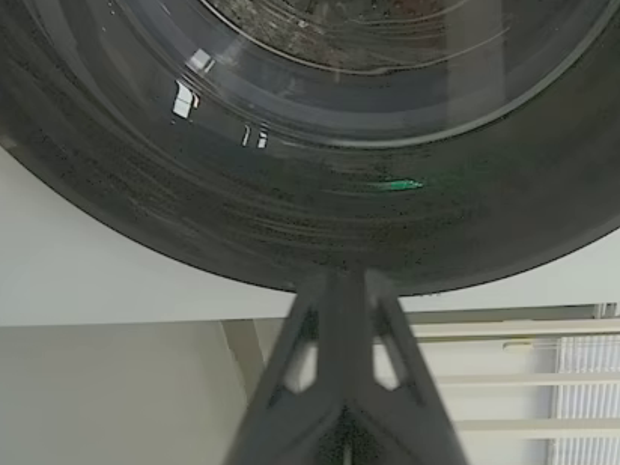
From the lens, the point at (536, 164) is about 425mm away.
From where the picture was taken, the point at (509, 2) is about 408mm away.
The estimated depth of the point at (324, 98) from the camera is 462mm.
Measured point to point, the point at (324, 98) and the point at (509, 2) are 126mm apart.
Taking depth into account, the point at (509, 145) and the point at (458, 5) are 87mm apart.
